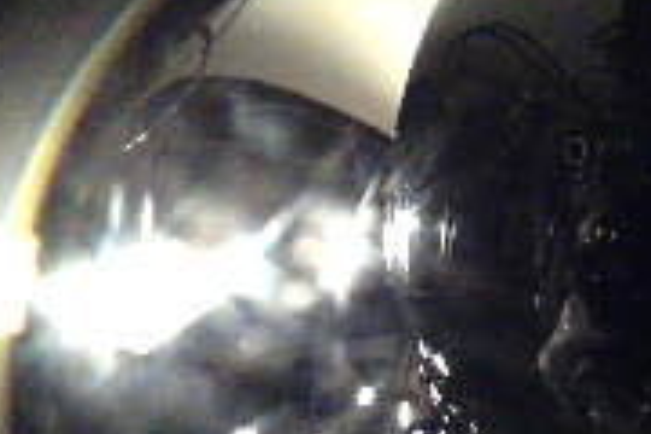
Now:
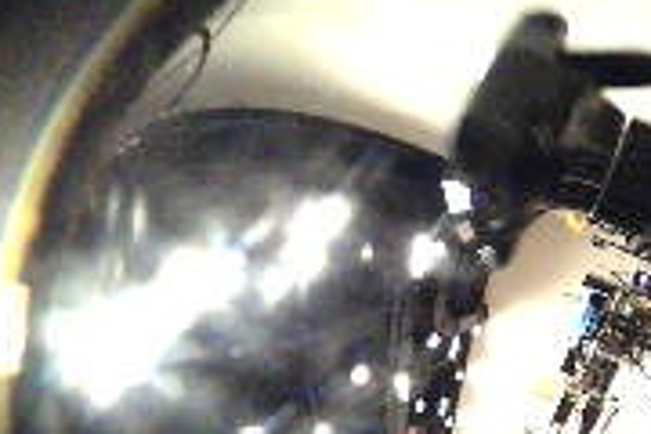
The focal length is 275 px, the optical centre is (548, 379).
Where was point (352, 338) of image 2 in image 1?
[364, 357]
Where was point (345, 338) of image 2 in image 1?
[356, 356]
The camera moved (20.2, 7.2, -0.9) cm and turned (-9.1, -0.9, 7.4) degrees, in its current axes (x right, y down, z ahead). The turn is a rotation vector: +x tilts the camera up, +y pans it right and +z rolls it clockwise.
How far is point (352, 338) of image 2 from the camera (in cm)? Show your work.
In image 1: (364, 357)
Lens distortion: too large to triangulate
Estimated depth ≈ 307.9 cm
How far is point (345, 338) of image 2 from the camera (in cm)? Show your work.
In image 1: (356, 356)
Lens distortion: too large to triangulate
Estimated depth ≈ 297.2 cm
